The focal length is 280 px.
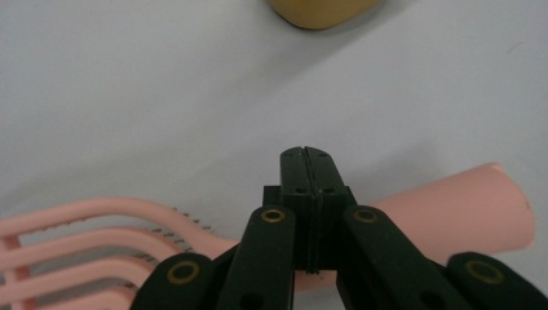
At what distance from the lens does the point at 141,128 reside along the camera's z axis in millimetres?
143

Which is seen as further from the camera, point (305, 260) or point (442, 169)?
point (442, 169)

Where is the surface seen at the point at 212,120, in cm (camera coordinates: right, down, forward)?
(-3.2, -1.8, 14.3)

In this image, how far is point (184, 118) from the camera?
0.473 ft

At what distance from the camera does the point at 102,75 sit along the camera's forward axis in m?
0.156

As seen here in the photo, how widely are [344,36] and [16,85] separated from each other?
0.611 feet

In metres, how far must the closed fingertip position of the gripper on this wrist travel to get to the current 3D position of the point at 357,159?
0.036

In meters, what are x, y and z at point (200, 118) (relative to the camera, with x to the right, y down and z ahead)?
(-0.038, -0.019, 0.144)

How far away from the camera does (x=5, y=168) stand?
0.138m

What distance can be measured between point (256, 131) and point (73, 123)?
0.097 m

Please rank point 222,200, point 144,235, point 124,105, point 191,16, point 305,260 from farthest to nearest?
point 191,16 → point 124,105 → point 222,200 → point 144,235 → point 305,260

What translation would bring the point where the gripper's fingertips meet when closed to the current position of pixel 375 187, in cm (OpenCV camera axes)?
(3.6, 0.7, 1.4)

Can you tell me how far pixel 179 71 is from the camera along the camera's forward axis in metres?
0.155

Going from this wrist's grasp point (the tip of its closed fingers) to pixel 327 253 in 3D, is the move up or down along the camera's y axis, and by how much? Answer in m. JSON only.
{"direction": "down", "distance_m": 0.018}

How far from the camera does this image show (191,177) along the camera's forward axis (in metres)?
0.133

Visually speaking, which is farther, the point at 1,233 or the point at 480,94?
the point at 480,94

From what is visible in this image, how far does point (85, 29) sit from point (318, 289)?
0.632 feet

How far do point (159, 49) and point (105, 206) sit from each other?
0.098 meters

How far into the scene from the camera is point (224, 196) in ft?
0.423

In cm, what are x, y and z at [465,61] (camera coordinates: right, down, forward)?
(10.3, -5.1, 15.0)

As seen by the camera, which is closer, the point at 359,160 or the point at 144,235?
the point at 144,235

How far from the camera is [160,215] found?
10.4 cm

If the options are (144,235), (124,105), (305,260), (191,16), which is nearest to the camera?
(305,260)

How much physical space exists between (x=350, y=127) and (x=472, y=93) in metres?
0.067

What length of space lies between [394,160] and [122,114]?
0.457 feet

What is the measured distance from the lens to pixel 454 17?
16.1 centimetres

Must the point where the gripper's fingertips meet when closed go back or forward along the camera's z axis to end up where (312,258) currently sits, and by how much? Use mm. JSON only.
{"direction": "back", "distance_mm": 40}
